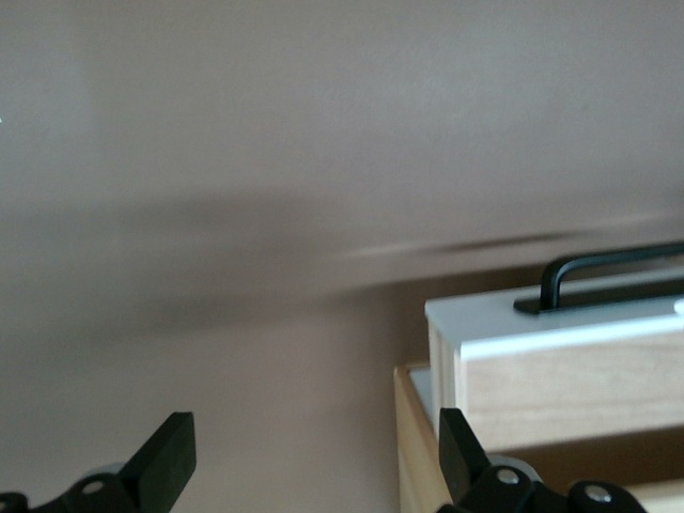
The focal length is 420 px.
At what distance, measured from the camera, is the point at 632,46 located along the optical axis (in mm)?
393

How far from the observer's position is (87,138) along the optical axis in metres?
0.365

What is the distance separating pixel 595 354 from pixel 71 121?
1.602 ft

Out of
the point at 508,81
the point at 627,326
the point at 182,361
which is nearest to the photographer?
the point at 627,326

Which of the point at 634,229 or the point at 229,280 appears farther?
the point at 634,229

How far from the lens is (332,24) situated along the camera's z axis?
0.361m

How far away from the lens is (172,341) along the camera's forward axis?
0.423m

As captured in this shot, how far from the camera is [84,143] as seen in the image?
0.366 m

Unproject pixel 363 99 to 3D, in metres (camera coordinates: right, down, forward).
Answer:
(0.017, -0.148, 0.380)

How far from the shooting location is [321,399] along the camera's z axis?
458mm

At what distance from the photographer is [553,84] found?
39.3 centimetres

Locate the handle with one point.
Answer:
(611, 258)

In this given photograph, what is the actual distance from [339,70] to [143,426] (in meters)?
0.418

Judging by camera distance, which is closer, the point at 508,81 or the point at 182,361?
the point at 508,81

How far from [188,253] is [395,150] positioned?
223 millimetres

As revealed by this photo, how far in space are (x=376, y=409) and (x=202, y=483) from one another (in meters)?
0.218

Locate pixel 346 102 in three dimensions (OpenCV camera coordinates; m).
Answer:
(0.001, -0.146, 0.379)

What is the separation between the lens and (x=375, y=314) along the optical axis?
43.7 centimetres
